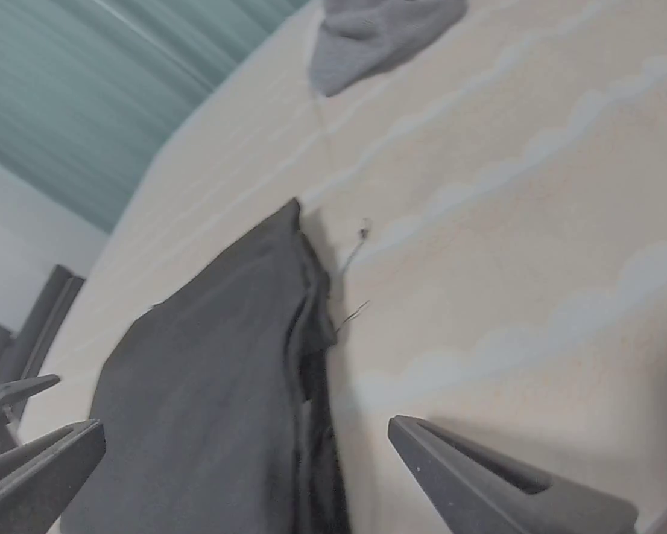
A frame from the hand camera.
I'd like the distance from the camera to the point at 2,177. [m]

about 1.443 m

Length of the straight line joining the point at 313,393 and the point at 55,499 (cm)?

about 11.1 cm

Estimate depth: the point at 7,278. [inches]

about 56.3 in

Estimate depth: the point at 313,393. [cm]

about 14.0 cm

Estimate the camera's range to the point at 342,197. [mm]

about 213 mm

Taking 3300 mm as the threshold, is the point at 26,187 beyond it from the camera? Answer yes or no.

no

